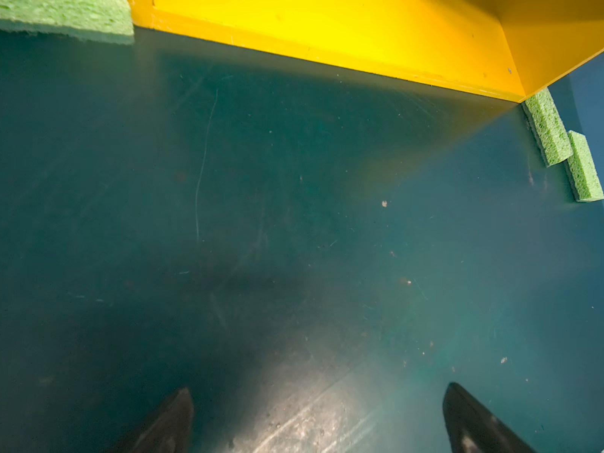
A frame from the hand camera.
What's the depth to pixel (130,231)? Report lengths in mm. roughly 125 millimeters
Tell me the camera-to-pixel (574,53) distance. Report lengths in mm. roughly 326 millimeters
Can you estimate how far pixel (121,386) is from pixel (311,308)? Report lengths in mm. roughly 96 millimeters
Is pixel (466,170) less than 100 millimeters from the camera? no
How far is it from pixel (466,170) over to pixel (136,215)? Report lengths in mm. roughly 299 millimeters
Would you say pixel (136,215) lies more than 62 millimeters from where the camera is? yes
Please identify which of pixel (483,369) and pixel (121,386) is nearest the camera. pixel (121,386)
